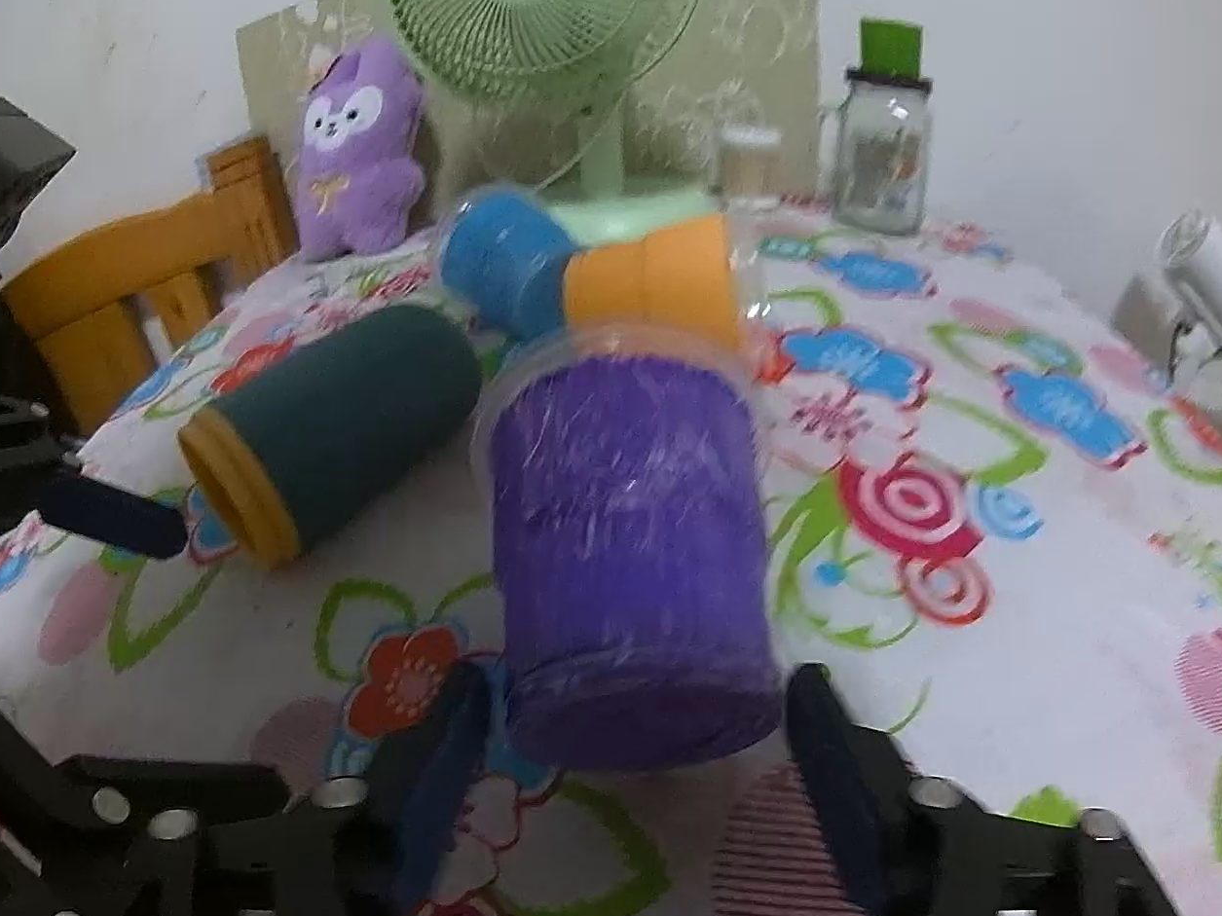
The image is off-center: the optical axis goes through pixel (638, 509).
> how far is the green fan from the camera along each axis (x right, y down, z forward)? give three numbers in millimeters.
(-88, -319, 274)
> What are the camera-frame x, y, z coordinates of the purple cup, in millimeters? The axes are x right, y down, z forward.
(-4, -12, 114)
